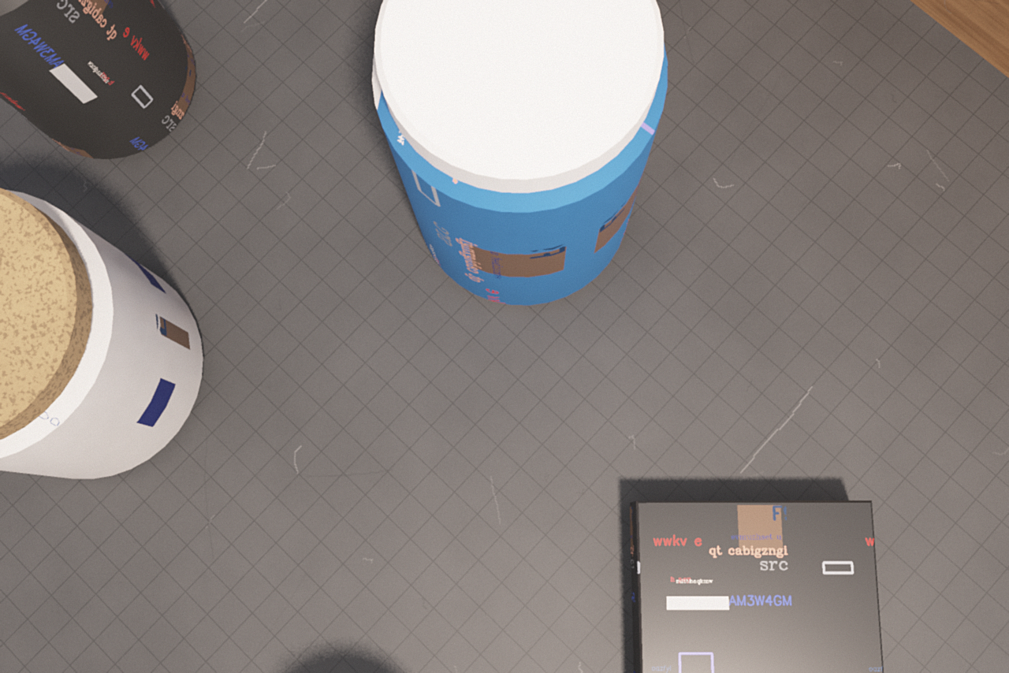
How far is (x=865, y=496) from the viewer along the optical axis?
0.392 metres

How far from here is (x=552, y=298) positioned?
399 mm

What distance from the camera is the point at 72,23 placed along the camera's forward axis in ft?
1.090

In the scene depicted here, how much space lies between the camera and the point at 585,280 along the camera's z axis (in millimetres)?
394

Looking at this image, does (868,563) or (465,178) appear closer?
(465,178)

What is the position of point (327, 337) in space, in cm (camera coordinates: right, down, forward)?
(-7.2, 0.0, 41.0)

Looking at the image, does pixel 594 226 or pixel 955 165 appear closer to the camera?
pixel 594 226

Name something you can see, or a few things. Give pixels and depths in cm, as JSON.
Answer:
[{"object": "jar", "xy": [520, 132], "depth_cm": 27.0}]

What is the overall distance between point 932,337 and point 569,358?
146 mm

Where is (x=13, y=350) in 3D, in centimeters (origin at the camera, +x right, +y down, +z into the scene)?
(-14.4, 0.4, 29.5)

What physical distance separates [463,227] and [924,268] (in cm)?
20.7

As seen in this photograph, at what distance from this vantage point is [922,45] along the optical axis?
0.427 meters

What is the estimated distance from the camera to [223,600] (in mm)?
391

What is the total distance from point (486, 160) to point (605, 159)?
0.110ft

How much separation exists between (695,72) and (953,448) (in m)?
0.186

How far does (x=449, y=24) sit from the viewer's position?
0.276 metres

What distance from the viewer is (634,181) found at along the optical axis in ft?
1.045

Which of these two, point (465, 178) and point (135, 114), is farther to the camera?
point (135, 114)
